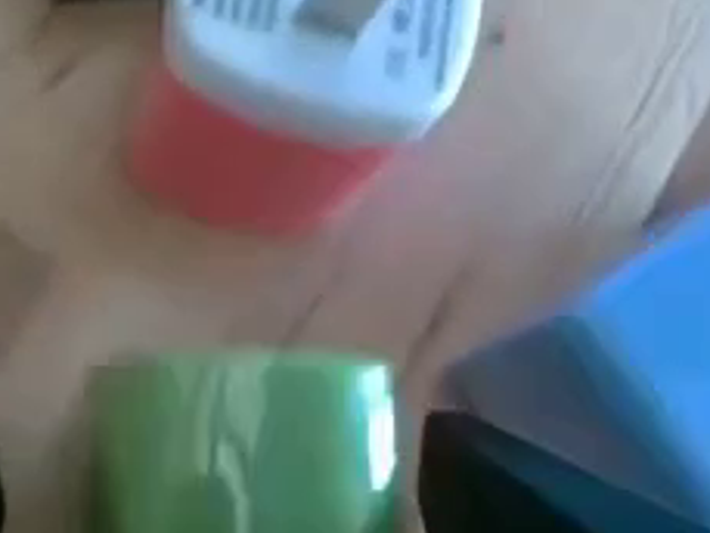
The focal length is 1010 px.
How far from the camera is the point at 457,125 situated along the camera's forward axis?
119mm

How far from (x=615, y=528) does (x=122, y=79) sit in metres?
0.064

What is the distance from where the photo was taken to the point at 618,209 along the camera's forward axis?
0.409 feet

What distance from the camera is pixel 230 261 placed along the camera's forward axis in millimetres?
105

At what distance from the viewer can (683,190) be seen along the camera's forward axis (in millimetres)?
129

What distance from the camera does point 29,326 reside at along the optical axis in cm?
9.5

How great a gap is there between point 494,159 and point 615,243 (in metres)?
0.017

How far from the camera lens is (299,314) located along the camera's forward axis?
0.348 ft

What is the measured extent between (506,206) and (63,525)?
0.198 feet

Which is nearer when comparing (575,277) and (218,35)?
(218,35)

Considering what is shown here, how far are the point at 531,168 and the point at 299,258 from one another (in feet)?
0.101

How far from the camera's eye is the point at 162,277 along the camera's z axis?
0.333 ft

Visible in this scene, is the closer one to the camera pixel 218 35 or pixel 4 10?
pixel 218 35

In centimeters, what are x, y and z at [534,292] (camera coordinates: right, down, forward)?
(1.9, 0.3, 11.7)

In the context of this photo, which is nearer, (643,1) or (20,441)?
(20,441)

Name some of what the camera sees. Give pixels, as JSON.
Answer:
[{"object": "pink-and-white plug", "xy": [311, 32]}]

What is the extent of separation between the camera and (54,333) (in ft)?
0.314

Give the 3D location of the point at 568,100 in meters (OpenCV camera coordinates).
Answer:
(0.024, -0.019, 0.126)
